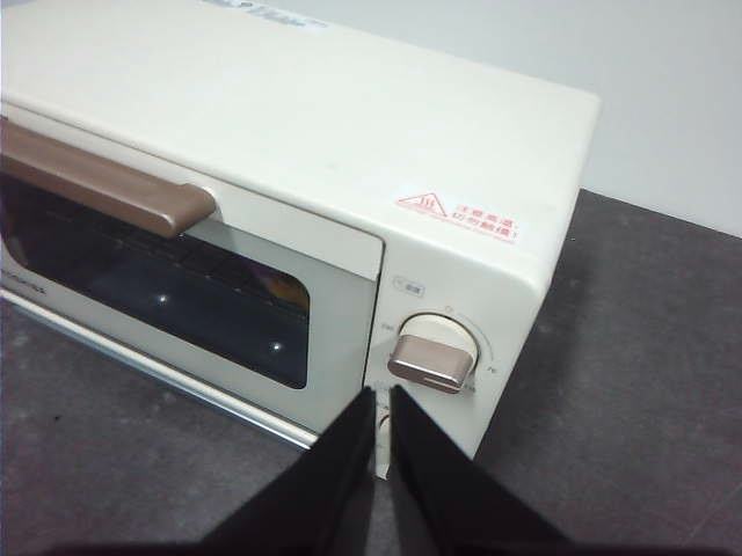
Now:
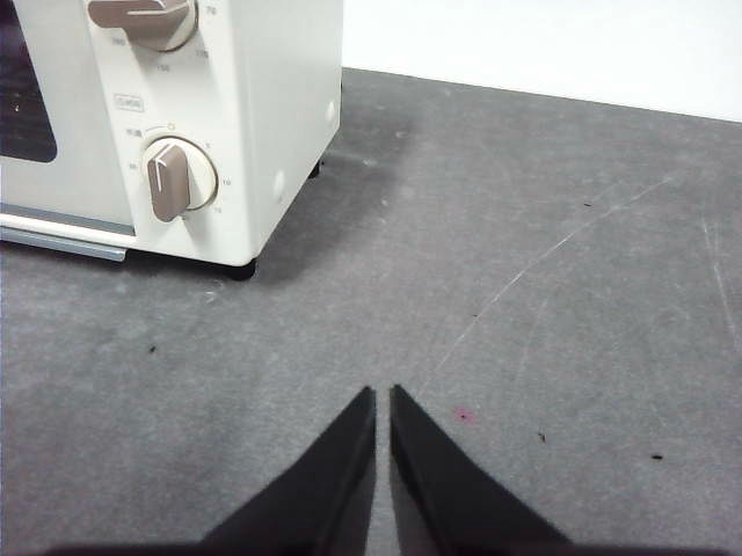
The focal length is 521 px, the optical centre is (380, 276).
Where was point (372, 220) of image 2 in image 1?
[549, 417]
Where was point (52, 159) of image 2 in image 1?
[300, 388]
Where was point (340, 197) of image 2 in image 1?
[516, 376]
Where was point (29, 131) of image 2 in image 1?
[286, 366]
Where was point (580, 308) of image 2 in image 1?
out of view
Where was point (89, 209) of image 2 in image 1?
[317, 422]
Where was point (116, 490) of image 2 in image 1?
out of view
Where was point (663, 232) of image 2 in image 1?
out of view
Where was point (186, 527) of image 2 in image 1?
out of view
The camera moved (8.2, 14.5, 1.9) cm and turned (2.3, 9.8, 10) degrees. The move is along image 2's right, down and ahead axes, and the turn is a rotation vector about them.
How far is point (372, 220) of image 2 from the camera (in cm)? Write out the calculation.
In image 1: (549, 417)
Lens distortion: small
Corrected for the turn = (549, 417) rotated by (-2.3, -9.8, -10) degrees = (479, 410)
Parallax in y = 410 - 220 = 190 px
Pixels from centre = 410 - 276 = 134 px
Depth = (focal length × move down - pixels from centre × move ahead) / parallax = (521 × 14.5 - 134 × 1.9) / 190 = (7554.5 - 254.6) / 190 = 7299.9 / 190 = 38.4 cm
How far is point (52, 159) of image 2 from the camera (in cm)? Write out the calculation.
In image 1: (300, 388)
Lens distortion: small
Corrected for the turn = (300, 388) rotated by (-2.3, -9.8, -10) degrees = (229, 436)
Parallax in y = 436 - 159 = 277 px
Pixels from centre = 436 - 276 = 160 px
Depth = (focal length × move down - pixels from centre × move ahead) / parallax = (521 × 14.5 - 160 × 1.9) / 277 = (7554.5 - 304) / 277 = 7250.5 / 277 = 26.2 cm
